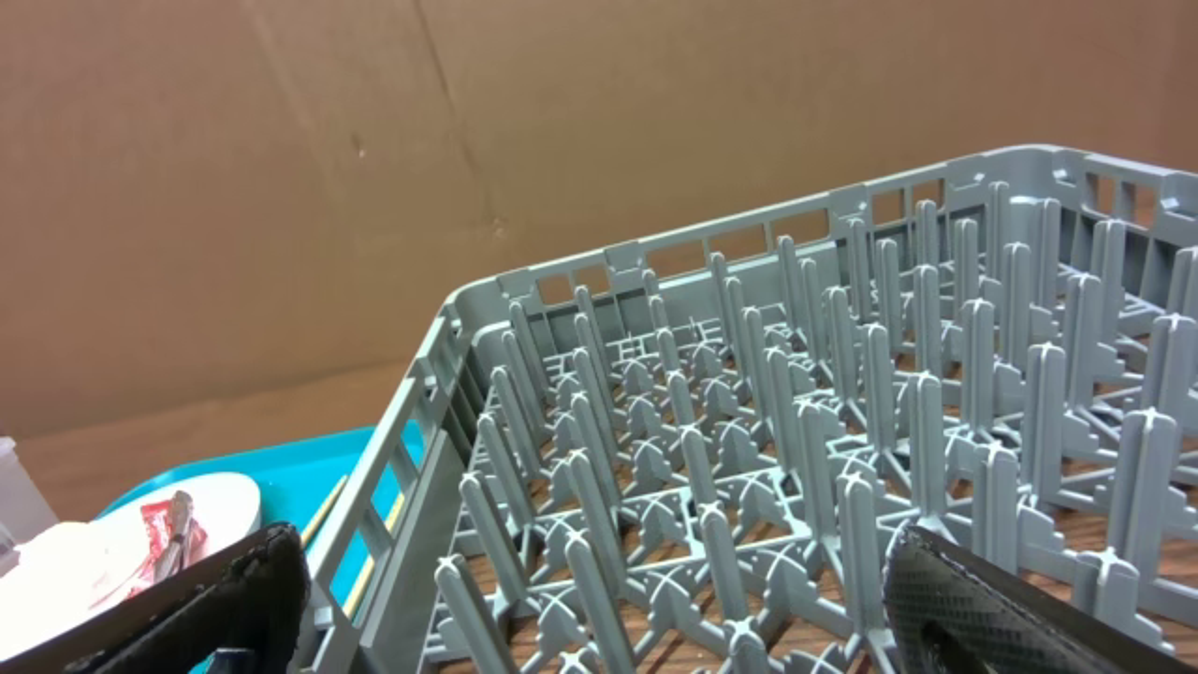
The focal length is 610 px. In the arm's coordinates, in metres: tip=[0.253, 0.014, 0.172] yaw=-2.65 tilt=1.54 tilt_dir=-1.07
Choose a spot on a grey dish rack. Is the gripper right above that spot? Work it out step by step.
Grey dish rack: pixel (639, 446)
Going straight down, the gripper lands: below the picture
Error right in the picture: about -0.013 m
Error up in the picture: about 0.237 m
Picture right, in the arm's axes = (cos(yaw), sin(yaw)) = (cos(-2.65), sin(-2.65)) = (-0.882, -0.472)
Picture up, in the arm's axes = (-sin(yaw), cos(yaw)) = (0.472, -0.882)
Move = error right * picture right + error up * picture up = -0.013 * (-0.882, -0.472) + 0.237 * (0.472, -0.882) = (0.123, -0.203) m
Goal = tip + move = (0.253, 0.014) + (0.123, -0.203) = (0.376, -0.189) m
Distance to move = sqrt(0.123^2 + (-0.203)^2) = 0.237 m
Lined up (within 0.02 m)? 0.237 >= 0.02, so no
